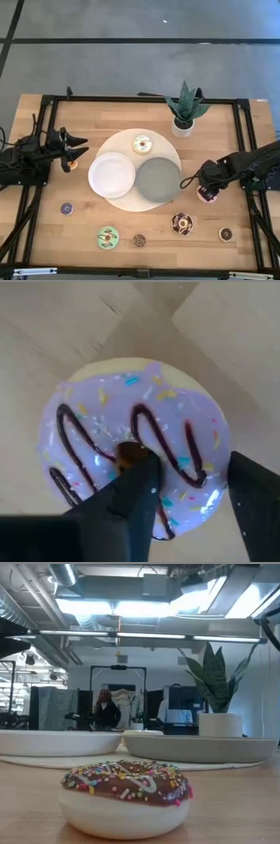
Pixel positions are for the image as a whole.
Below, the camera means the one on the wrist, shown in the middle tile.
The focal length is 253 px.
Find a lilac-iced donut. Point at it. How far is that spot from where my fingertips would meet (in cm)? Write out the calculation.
Where the fingertips would meet: pixel (198, 464), depth ≈ 10.9 cm
Lilac-iced donut: pixel (132, 437), depth ≈ 8.9 cm
Forward = object depth - fingertip depth = 8.9 - 10.9 = -2.0 cm
Right of the fingertips ≈ -2.5 cm
Down from the fingertips ≈ -1.3 cm
Total distance = √(forward² + right² + down²) = √((-2.0)² + (-2.5)² + (-1.3)²) = 3.5 cm
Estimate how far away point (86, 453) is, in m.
0.09
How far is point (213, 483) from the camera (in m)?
0.09
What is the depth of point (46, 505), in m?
0.15
